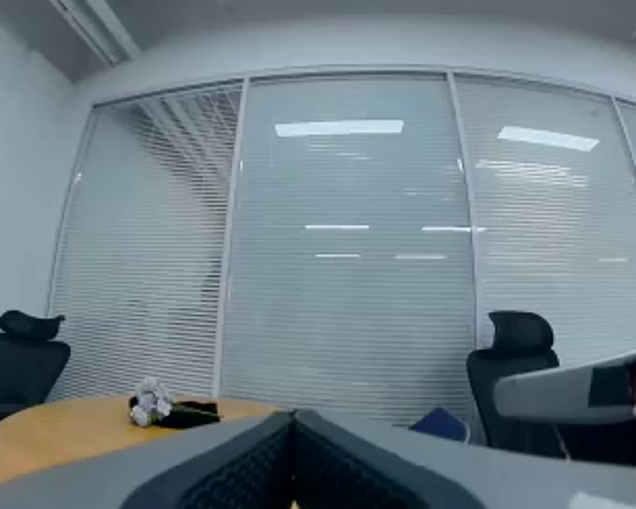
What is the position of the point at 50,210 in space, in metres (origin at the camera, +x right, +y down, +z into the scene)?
(-1.621, -0.278, 1.505)

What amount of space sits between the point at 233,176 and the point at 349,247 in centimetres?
66.4

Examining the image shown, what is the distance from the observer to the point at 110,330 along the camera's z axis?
1344mm

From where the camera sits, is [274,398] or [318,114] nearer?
[274,398]

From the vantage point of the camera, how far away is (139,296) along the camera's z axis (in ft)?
4.514

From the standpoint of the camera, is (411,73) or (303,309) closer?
(303,309)

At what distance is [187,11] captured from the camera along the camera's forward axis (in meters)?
1.831

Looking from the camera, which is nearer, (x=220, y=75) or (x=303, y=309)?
(x=303, y=309)

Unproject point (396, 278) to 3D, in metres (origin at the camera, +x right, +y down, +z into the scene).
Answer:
(0.338, 0.101, 1.321)

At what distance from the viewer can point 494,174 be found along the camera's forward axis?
1.403 m

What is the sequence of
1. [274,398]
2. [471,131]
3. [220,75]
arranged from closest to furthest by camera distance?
[274,398], [471,131], [220,75]

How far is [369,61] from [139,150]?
1.419 meters

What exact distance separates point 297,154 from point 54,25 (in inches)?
81.63

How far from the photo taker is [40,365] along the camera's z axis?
102.8 centimetres

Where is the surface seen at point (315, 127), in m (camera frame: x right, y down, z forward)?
(-0.004, -0.650, 1.524)

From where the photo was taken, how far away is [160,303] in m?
1.360

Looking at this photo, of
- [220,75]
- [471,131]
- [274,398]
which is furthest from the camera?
[220,75]

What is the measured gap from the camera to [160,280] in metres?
1.388

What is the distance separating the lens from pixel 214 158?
153.1cm

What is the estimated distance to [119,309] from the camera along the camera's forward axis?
1367 mm

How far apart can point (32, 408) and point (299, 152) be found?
1.500 meters

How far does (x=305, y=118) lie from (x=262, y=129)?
0.233 metres

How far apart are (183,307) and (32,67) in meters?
1.878
